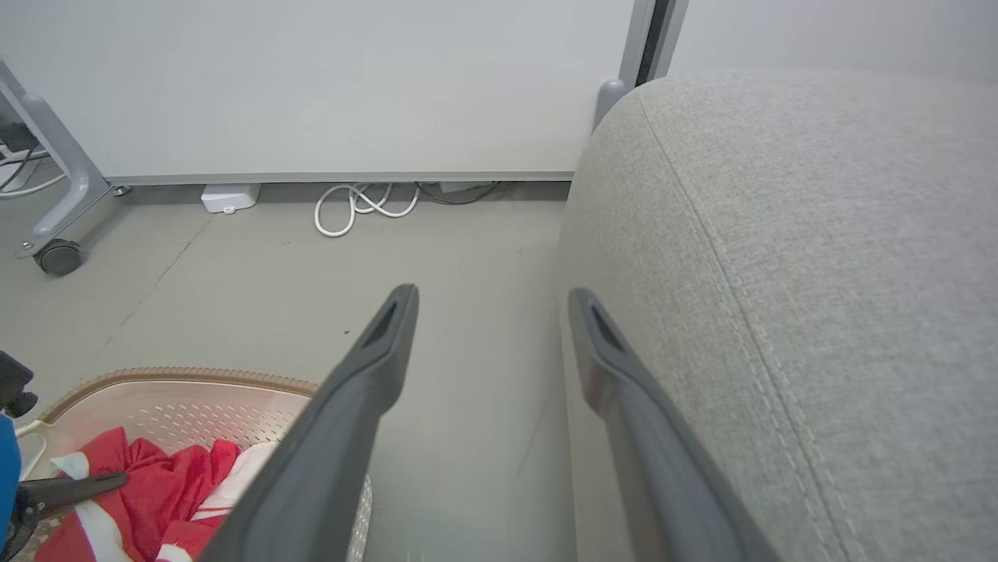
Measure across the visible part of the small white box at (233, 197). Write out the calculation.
Real span ≈ 10.0 cm
Edges: (201, 199), (256, 197)
Apparent span = sqrt((256 - 201)^2 + (199 - 197)^2) = 55 px
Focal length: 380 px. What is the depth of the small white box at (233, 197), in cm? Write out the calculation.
Distance = focal length * real span / apparent span = 380 * 10.0 / 55 = 69.1 cm
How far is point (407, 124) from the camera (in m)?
0.63
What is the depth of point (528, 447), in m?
0.44
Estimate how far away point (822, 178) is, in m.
0.18
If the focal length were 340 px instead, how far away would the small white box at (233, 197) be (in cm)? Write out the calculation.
Distance = focal length * real span / apparent span = 340 * 10.0 / 55 = 61.8 cm
